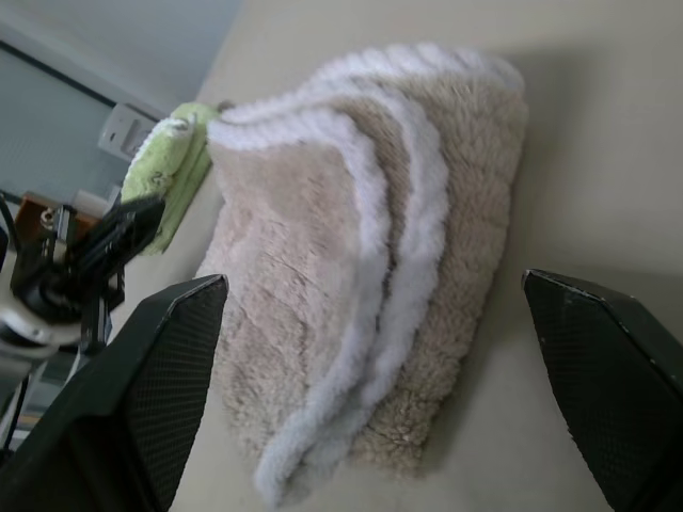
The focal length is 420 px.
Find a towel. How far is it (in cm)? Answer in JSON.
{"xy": [364, 277], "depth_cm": 10.5}
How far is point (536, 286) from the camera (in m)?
0.088
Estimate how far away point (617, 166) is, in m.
0.096
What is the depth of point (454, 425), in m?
0.100
